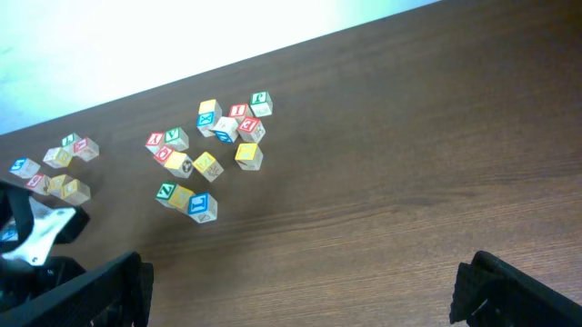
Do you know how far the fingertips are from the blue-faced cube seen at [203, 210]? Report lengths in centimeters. Measured at the fingertips, my distance to the blue-faced cube seen at [203, 210] is 34.2 cm.
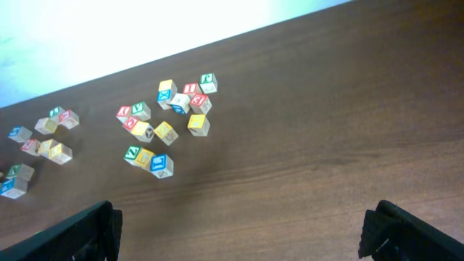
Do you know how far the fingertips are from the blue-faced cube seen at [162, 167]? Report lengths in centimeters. Measured at the fingertips, my distance to the blue-faced cube seen at [162, 167] is 34.2 cm.
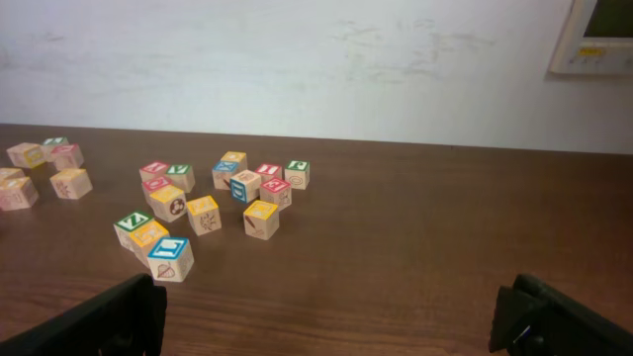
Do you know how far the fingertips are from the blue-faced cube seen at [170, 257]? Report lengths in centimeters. Measured at the fingertips, my distance to the blue-faced cube seen at [170, 257] is 24.8 cm.
